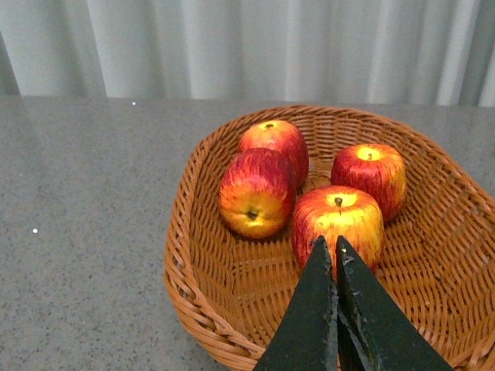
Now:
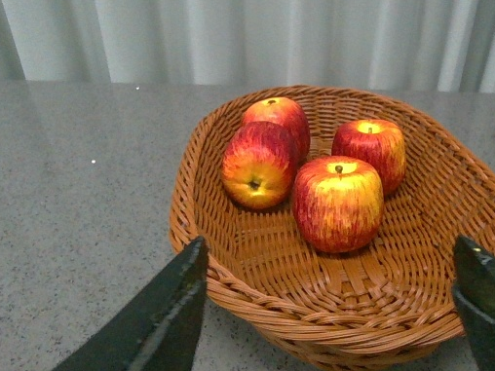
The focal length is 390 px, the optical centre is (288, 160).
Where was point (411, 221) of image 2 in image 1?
[412, 250]
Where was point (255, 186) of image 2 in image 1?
[253, 216]
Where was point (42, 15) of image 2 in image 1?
[37, 29]
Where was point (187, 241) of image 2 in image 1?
[182, 286]
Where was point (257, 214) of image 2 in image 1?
[255, 244]
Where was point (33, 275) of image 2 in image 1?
[25, 312]
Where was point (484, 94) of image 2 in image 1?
[484, 109]
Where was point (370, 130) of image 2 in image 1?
[370, 157]
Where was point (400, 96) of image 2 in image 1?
[400, 111]
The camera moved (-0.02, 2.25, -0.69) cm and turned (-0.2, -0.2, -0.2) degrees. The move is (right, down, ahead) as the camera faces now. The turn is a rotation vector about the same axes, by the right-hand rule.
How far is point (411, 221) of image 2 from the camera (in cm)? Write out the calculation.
In image 1: (412, 250)
Lens distortion: small
Corrected for the turn = (412, 250) rotated by (0.2, 0.2, 0.2) degrees = (413, 249)
Disparity in y = 249 - 221 = 28 px
Pixels from centre = 249 - 160 = 89 px
Depth = (focal length · move down - pixels from centre · move ahead) / disparity = (390 · 2.25 - 89 · (-0.69)) / 28 = (877.5 - (-61.41)) / 28 = 938.91 / 28 = 33.5 cm
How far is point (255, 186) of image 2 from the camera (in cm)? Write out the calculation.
In image 1: (253, 216)
Lens distortion: small
Corrected for the turn = (253, 216) rotated by (0.2, 0.2, 0.2) degrees = (254, 214)
Disparity in y = 214 - 186 = 28 px
Pixels from centre = 214 - 160 = 54 px
Depth = (focal length · move down - pixels from centre · move ahead) / disparity = (390 · 2.25 - 54 · (-0.69)) / 28 = (877.5 - (-37.26)) / 28 = 914.76 / 28 = 32.7 cm
